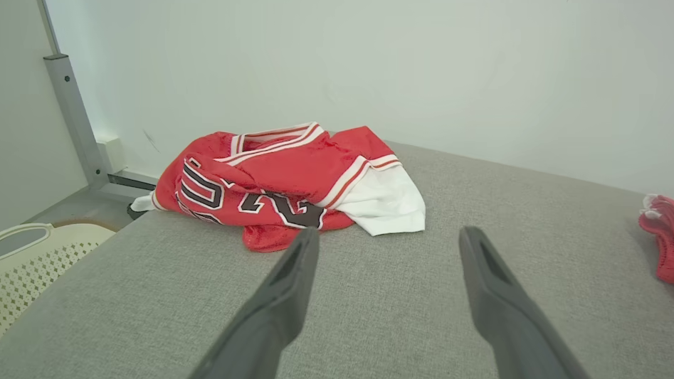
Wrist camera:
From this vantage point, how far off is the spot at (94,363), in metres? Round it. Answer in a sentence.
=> The distance from the camera to the spot at (94,363) is 0.24 metres.
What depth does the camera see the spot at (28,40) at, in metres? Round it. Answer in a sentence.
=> The spot at (28,40) has a depth from the camera of 0.75 metres.
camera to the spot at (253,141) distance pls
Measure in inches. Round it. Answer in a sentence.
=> The z-distance from the camera to the spot at (253,141) is 18 inches.
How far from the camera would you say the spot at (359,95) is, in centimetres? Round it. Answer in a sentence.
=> In camera coordinates, the spot at (359,95) has a depth of 72 centimetres.
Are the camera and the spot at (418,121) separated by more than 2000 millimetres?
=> No
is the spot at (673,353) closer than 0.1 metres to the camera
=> No
